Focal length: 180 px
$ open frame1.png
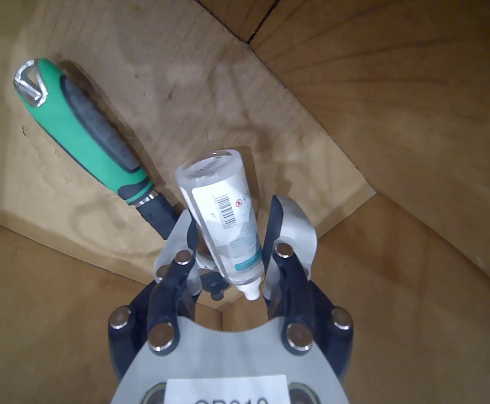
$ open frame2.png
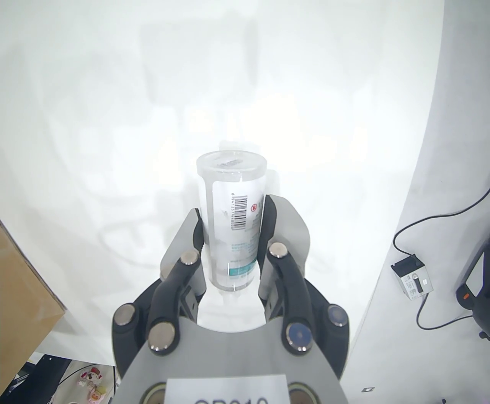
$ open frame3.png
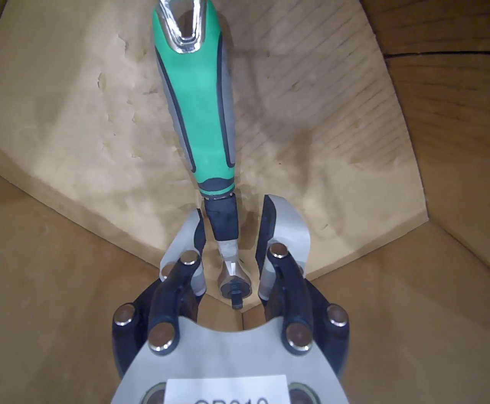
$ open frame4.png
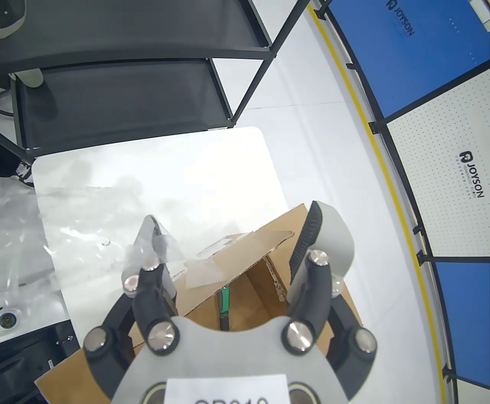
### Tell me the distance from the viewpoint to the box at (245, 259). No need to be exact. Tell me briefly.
0.23 meters or so.

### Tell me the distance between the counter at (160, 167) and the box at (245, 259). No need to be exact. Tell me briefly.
Roughly 0.35 meters.

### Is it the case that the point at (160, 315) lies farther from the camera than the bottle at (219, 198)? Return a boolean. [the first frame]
False

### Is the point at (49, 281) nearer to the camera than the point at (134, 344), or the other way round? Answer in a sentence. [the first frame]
That would be the point at (134, 344).

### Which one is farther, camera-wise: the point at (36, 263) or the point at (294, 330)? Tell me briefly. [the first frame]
Looks like the point at (36, 263).

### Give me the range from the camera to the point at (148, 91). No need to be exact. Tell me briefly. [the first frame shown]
0.12 meters from the camera.

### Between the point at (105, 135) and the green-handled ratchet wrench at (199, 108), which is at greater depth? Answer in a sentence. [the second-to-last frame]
The more distant is the point at (105, 135).

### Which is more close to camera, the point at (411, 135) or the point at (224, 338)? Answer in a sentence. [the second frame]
Pretty sure it's the point at (224, 338).

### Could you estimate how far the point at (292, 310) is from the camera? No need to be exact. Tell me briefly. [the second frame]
0.06 meters.

